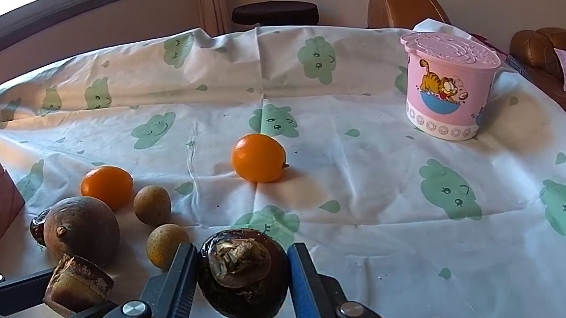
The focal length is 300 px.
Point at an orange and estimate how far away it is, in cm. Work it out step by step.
Location: (256, 156)
Opposite edges: (236, 143), (281, 174)
Apparent span = sqrt((281 - 236)^2 + (174 - 143)^2) = 55 px
Real span ≈ 3.9 cm
Distance = focal length * real span / apparent span = 300 * 3.9 / 55 = 21.3 cm
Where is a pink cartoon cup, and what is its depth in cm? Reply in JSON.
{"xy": [450, 70], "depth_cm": 19.6}
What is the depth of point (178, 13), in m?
1.911
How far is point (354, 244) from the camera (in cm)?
16.7
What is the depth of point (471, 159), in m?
0.210
